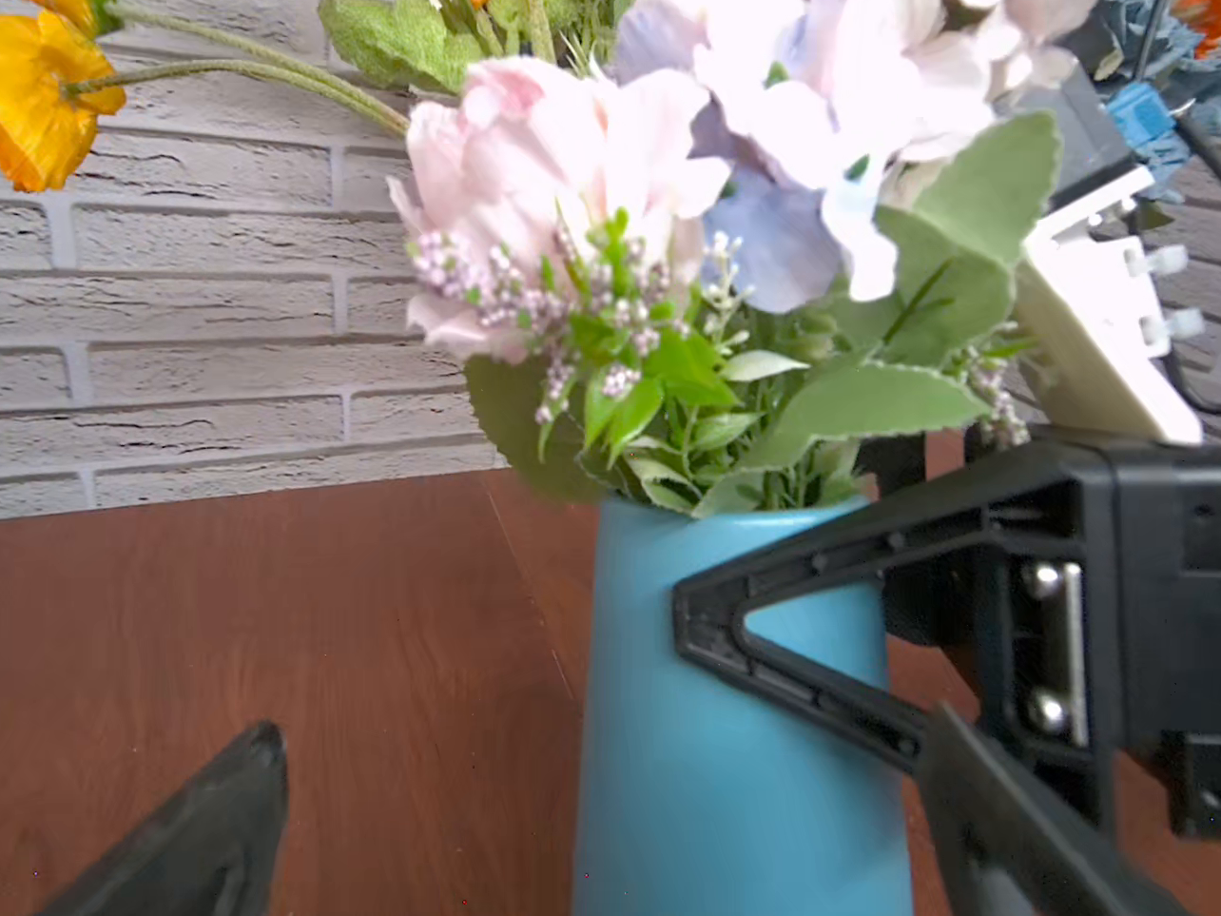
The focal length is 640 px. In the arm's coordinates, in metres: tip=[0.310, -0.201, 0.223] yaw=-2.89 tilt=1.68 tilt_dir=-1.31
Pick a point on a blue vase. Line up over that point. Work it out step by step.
Blue vase: pixel (740, 822)
Where the gripper would land: below the image
Error right in the image ≈ 0.034 m
Error up in the image ≈ 0.025 m
Image right, in the arm's axes = (cos(yaw), sin(yaw)) = (cos(-2.89), sin(-2.89)) = (-0.969, -0.249)
Image up, in the arm's axes = (-sin(yaw), cos(yaw)) = (0.249, -0.969)
Move = error right * image right + error up * image up = 0.034 * (-0.969, -0.249) + 0.025 * (0.249, -0.969) = (-0.027, -0.033) m
Goal = tip + move = (0.310, -0.201) + (-0.027, -0.033) = (0.283, -0.234) m
Distance to move = sqrt((-0.027)^2 + (-0.033)^2) = 0.043 m
Lined up already (within 0.02 m)? 0.043 >= 0.02, so no
